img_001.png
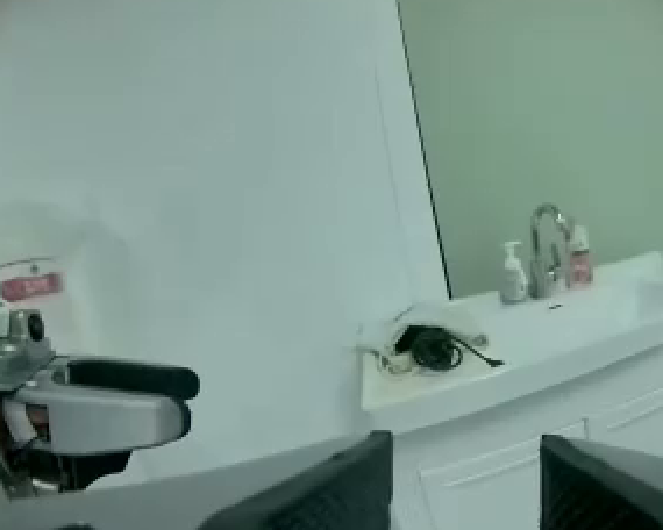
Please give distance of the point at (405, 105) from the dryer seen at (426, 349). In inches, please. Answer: Going straight from the point at (405, 105) to the dryer seen at (426, 349) covers 26.9 inches.
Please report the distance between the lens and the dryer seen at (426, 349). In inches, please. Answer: In camera coordinates, the dryer seen at (426, 349) has a depth of 23.6 inches.
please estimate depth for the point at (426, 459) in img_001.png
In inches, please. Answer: The point at (426, 459) in img_001.png sits 18.6 inches from the camera.
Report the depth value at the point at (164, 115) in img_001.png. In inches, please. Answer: The camera's distance to the point at (164, 115) in img_001.png comes out to 40.6 inches.
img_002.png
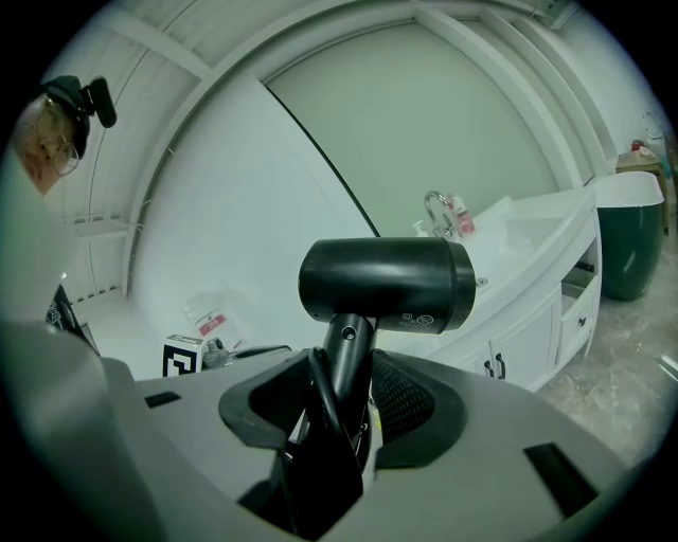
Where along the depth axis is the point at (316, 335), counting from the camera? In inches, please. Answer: Measured from the camera, the point at (316, 335) is 36.6 inches away.
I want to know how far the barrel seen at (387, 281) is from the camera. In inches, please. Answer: The barrel seen at (387, 281) sits 3.8 inches from the camera.
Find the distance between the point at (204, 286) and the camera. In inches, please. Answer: Seen from the camera, the point at (204, 286) lies at a depth of 40.0 inches.
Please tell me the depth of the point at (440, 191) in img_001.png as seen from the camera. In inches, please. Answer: The estimated depth of the point at (440, 191) in img_001.png from the camera is 41.6 inches.
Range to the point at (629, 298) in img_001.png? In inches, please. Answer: The estimated depth of the point at (629, 298) in img_001.png from the camera is 28.9 inches.
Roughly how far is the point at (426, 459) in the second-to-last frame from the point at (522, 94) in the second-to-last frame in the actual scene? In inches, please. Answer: A string stretched from the point at (426, 459) in the second-to-last frame to the point at (522, 94) in the second-to-last frame would measure 45.5 inches.
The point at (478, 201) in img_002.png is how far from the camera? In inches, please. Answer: The point at (478, 201) in img_002.png appears at a camera distance of 28.2 inches.
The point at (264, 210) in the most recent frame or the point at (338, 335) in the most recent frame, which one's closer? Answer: Between the point at (338, 335) in the most recent frame and the point at (264, 210) in the most recent frame, the one more in the foreground is the point at (338, 335) in the most recent frame.
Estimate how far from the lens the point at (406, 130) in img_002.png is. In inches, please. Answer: From the lens, the point at (406, 130) in img_002.png is about 27.8 inches away.
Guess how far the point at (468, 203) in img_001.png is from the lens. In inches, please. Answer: Measured from the camera, the point at (468, 203) in img_001.png is 41.1 inches away.
